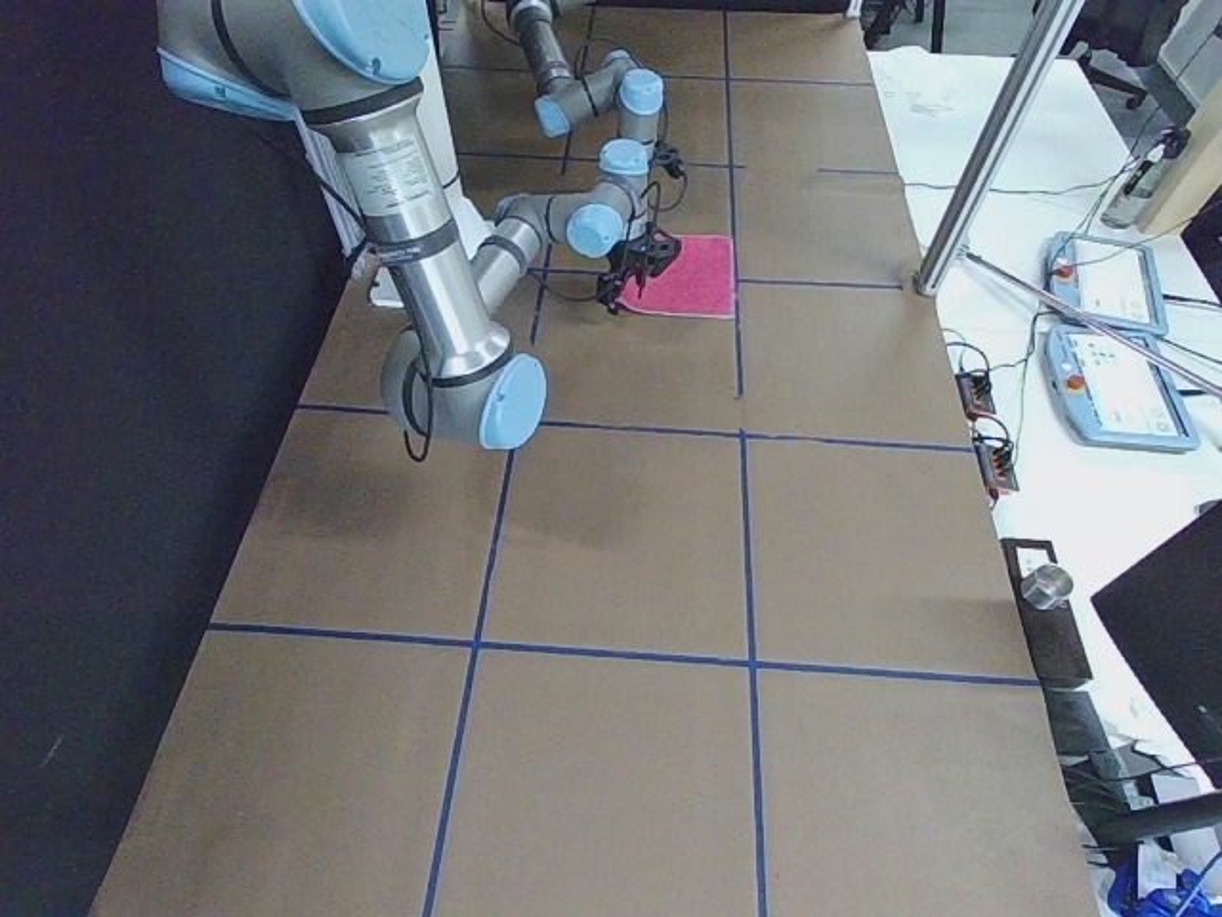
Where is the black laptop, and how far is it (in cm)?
(1165, 614), 88.0 cm
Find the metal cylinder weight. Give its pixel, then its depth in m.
(1045, 587), 1.077 m
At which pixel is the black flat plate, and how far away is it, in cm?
(1054, 637), 106.6 cm
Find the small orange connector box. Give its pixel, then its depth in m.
(974, 386), 1.380 m
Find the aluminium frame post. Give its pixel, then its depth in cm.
(1014, 125), 112.3 cm
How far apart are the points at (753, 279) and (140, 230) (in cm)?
106.8
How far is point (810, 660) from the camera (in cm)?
100.6
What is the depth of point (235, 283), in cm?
119.6
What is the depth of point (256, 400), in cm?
132.1
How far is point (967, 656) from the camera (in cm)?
101.0
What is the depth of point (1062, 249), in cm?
163.3
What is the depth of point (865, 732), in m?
0.952
